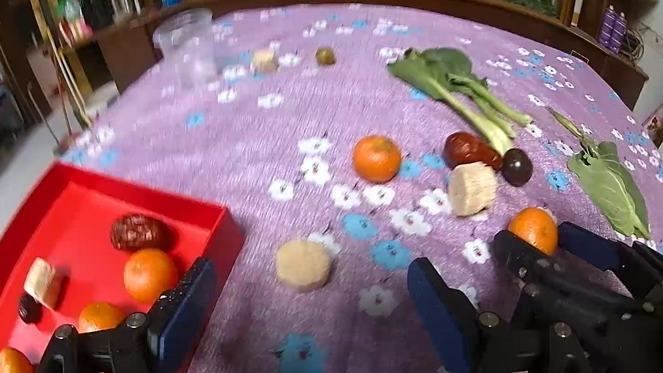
Suppose the camera faces due south. Is the dark wrinkled date located at column 133, row 231 on the east or west side of the tangerine located at column 377, row 156? east
If the picture were rotated 90 degrees to the left, would the tangerine located at column 377, row 156 sit below or above the dark wrinkled date located at column 133, row 231? above
